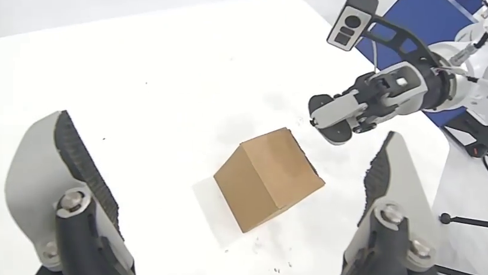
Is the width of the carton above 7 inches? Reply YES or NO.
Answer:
NO.
